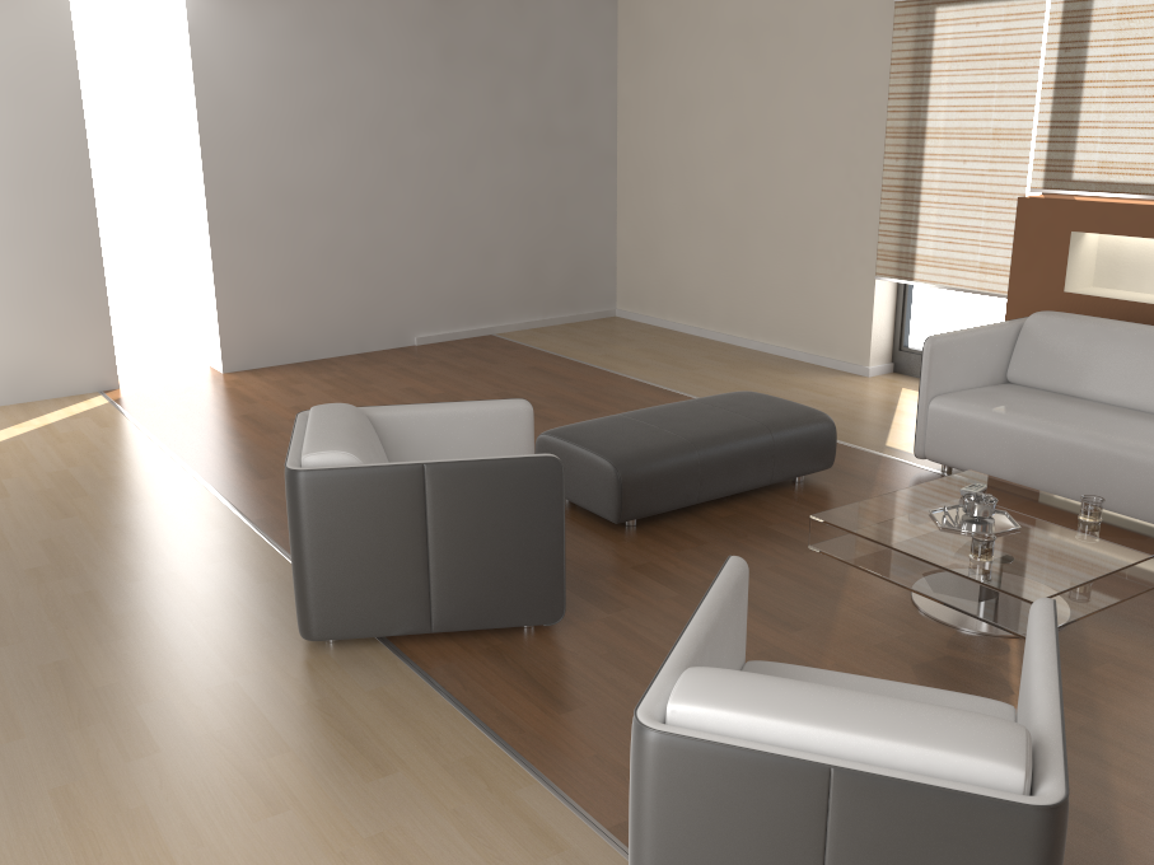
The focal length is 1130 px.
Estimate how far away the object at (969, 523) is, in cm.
401.8
